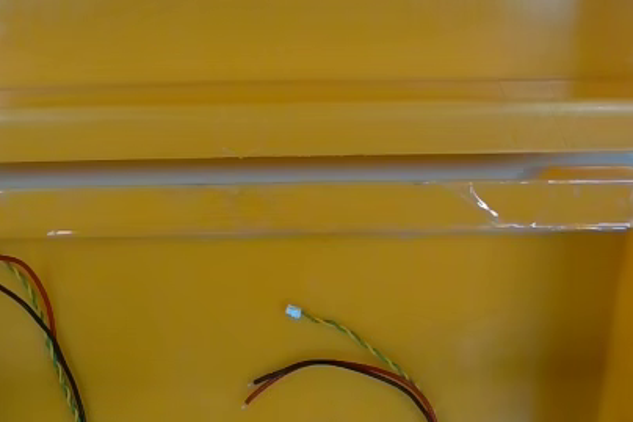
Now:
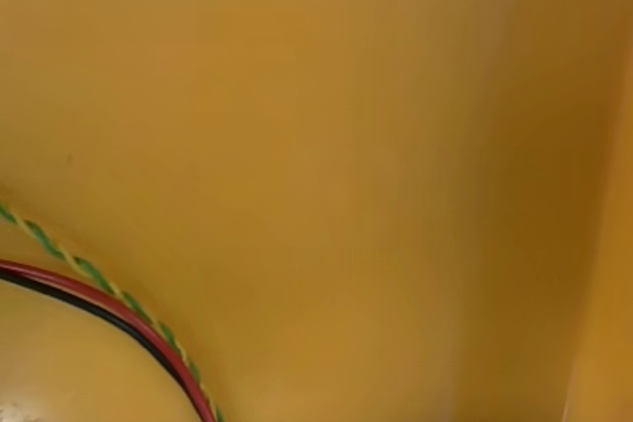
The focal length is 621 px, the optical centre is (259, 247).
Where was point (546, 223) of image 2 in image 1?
[588, 339]
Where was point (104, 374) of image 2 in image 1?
[390, 411]
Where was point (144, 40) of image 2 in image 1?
[427, 271]
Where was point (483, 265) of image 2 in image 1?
[561, 358]
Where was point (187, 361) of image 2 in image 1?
[429, 404]
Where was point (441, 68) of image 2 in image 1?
[544, 279]
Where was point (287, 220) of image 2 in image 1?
[478, 340]
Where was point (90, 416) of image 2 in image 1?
out of view
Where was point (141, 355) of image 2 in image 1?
[408, 401]
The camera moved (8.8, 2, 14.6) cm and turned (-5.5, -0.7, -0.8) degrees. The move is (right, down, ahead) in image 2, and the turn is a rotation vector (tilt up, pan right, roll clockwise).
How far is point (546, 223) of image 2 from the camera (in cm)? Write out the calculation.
Match in image 1: (588, 339)
Lens distortion: small
Corrected for the turn = (588, 339) rotated by (5.5, 0.7, 0.8) degrees = (594, 284)
Disparity in y = 284 − 223 = 61 px
Pixels from centre = 284 − 247 = 37 px
Depth = (focal length × move down − pixels from centre × move ahead) / disparity = (621 × 2 − 37 × 14.6) / 61 = (1242 − 540.2) / 61 = 701.8 / 61 = 11.5 cm
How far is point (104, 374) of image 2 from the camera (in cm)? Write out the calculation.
Match in image 1: (390, 411)
Lens distortion: small
Corrected for the turn = (390, 411) rotated by (5.5, 0.7, 0.8) degrees = (393, 351)
Disparity in x = 393 − 104 = 289 px
Pixels from centre = 393 − 259 = 134 px
Depth = (focal length × move right − pixels from centre × move ahead) / disparity = (621 × 8.8 − 134 × 14.6) / 289 = (5464.8 − 1956.4) / 289 = 3508.4 / 289 = 12.1 cm
